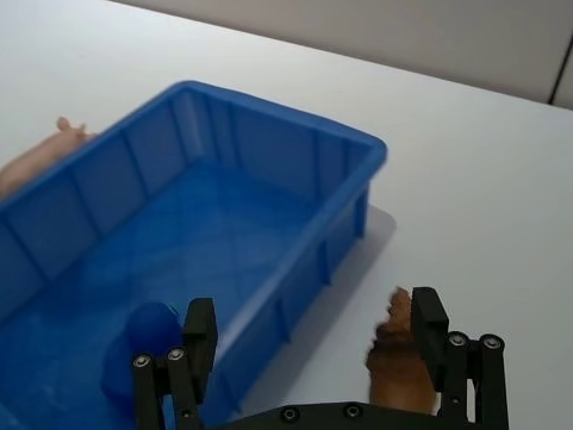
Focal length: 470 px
- Length of the straight line joining the spot at <10, 291> and the pig near <39, 155>, in cm? Answer in JSON.
- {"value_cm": 10.6}
- Length of the straight line joining the spot at <487, 211> and the brown doll near <403, 361>, in cm? Answer in JSON.
- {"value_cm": 18.4}
- Length of the straight line joining the spot at <540, 36> and the spot at <378, 182>, in cm? Answer in JSON.
- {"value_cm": 20.7}
- Length of the straight line joining the spot at <2, 210> and the spot at <224, 397>, in cm? Answer in JSON.
- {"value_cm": 16.7}
